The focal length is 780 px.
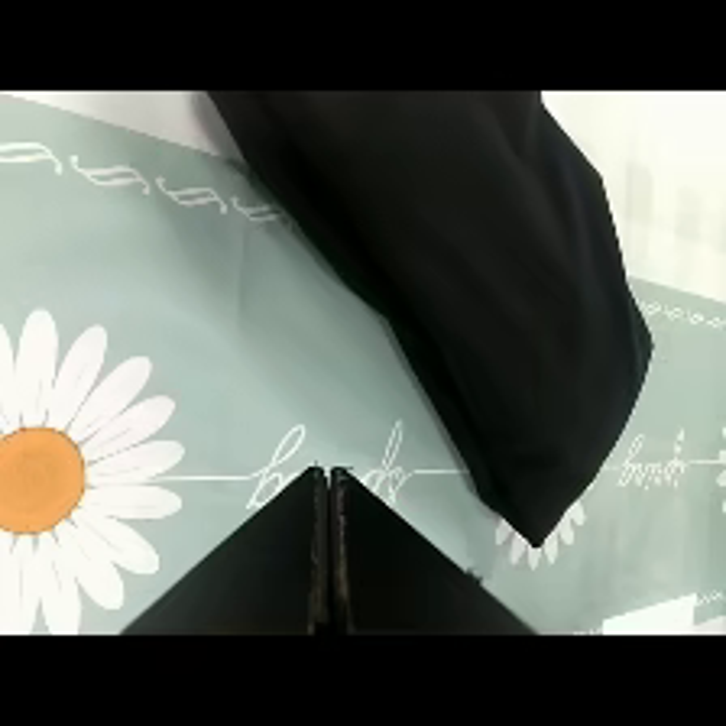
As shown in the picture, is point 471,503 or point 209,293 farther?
point 471,503

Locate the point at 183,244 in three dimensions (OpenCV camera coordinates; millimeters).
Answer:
(-63, -53, 314)

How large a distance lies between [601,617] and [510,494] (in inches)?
6.20

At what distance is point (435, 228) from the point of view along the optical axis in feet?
1.21

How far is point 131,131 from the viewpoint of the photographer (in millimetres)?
297

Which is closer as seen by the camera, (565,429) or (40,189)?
(40,189)

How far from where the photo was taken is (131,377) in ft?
0.99

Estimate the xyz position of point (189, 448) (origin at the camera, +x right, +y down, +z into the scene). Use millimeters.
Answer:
(-61, 30, 319)

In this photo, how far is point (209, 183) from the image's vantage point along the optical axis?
32.1 cm

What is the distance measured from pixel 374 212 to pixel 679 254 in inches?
13.26

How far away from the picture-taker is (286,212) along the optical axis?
347 millimetres

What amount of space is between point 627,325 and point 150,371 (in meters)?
0.32

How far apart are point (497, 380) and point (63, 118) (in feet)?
0.80

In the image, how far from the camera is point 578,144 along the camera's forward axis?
496mm

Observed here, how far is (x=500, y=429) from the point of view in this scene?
1.395 feet

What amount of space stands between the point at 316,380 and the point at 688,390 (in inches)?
14.84

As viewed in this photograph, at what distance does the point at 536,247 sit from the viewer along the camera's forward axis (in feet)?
1.36

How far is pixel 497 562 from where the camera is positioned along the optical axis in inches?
17.98

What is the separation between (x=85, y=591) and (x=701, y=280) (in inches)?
20.63

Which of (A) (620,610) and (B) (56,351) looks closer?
(B) (56,351)

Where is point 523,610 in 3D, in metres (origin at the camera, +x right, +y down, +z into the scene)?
(0.113, 0.144, 0.475)
